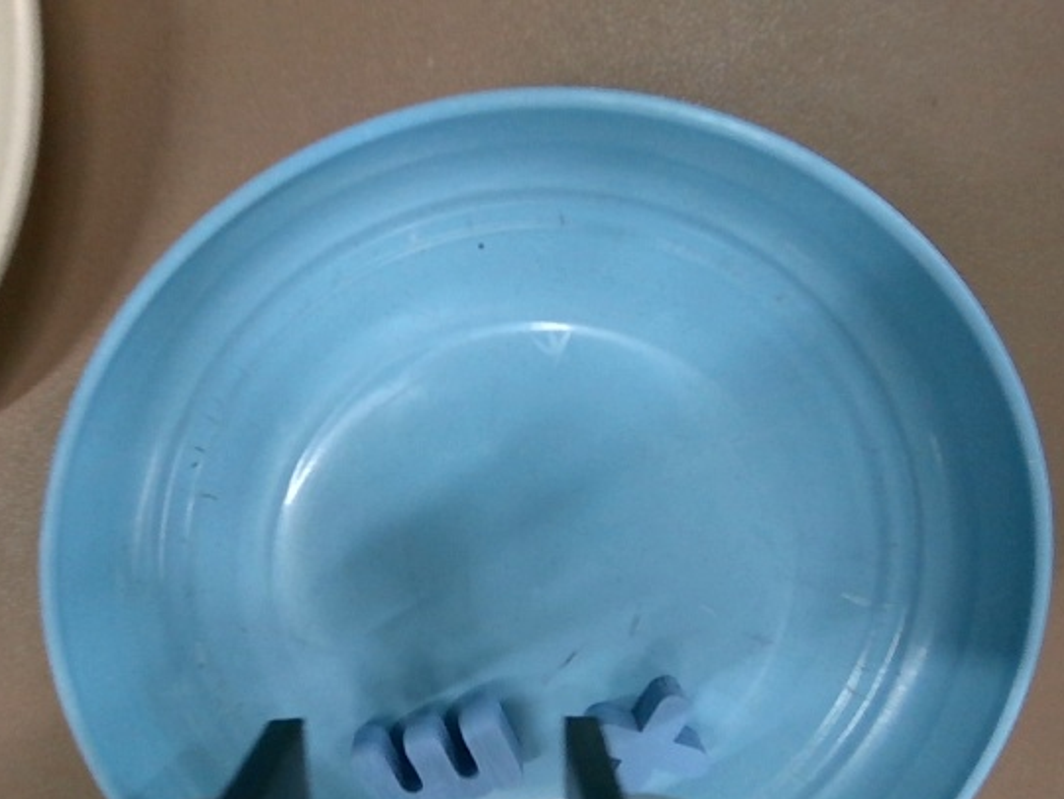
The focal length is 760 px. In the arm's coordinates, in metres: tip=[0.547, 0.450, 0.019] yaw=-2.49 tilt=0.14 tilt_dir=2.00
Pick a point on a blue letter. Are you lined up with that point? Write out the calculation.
Blue letter: pixel (449, 748)
Spot straight below the gripper: (435, 729)
Gap right in the image ≈ 0.004 m
Gap up in the image ≈ -0.005 m
Image right, in the arm's axes = (cos(yaw), sin(yaw)) = (cos(-2.49), sin(-2.49)) = (-0.795, -0.606)
Image up, in the arm's axes = (-sin(yaw), cos(yaw)) = (0.606, -0.795)
Move = gap right · image right + gap up · image up = 0.004 · (-0.795, -0.606) + (-0.005) · (0.606, -0.795) = (-0.006, 0.002) m
Target = tip + move = (0.547, 0.450) + (-0.006, 0.002) = (0.541, 0.452) m
Length of the move = √((-0.006)² + 0.002²) = 0.006 m
Lined up (within 0.02 m)? 0.006 < 0.02, so yes
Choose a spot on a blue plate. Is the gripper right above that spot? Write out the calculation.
Blue plate: pixel (537, 355)
Spot straight below the gripper: (435, 729)
Gap right in the image ≈ 0.024 m
Gap up in the image ≈ 0.084 m
Image right, in the arm's axes = (cos(yaw), sin(yaw)) = (cos(-2.49), sin(-2.49)) = (-0.795, -0.606)
Image up, in the arm's axes = (-sin(yaw), cos(yaw)) = (0.606, -0.795)
Move = gap right · image right + gap up · image up = 0.024 · (-0.795, -0.606) + 0.084 · (0.606, -0.795) = (0.032, -0.081) m
Target = tip + move = (0.547, 0.450) + (0.032, -0.081) = (0.579, 0.369) m
Length of the move = √(0.032² + (-0.081)²) = 0.087 m
Lined up (within 0.02 m)? 0.087 ≥ 0.02, so no
